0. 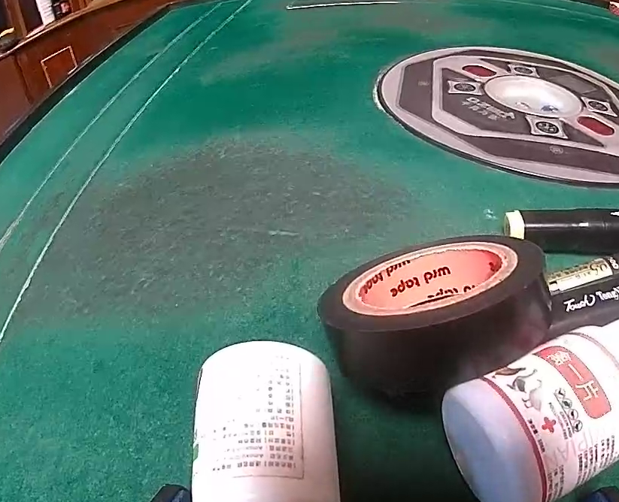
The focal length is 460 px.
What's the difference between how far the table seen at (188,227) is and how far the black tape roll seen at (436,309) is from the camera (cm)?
10.0
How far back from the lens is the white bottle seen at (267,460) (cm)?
8.5
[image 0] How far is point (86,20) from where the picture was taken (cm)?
116.3
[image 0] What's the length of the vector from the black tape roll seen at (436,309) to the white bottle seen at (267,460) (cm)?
4.8
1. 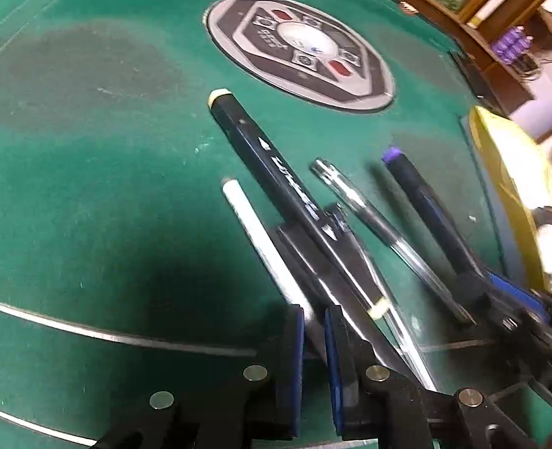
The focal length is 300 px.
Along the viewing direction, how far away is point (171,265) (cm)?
12.4
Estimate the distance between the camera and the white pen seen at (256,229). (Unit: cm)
14.0
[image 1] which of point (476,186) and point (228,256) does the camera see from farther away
point (476,186)
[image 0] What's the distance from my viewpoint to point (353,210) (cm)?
18.8
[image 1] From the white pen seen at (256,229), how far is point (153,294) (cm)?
5.5
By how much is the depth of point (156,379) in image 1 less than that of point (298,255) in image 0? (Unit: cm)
7.2
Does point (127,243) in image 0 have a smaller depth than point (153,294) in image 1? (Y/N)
N
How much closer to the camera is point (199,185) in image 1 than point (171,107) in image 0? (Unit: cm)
15.7
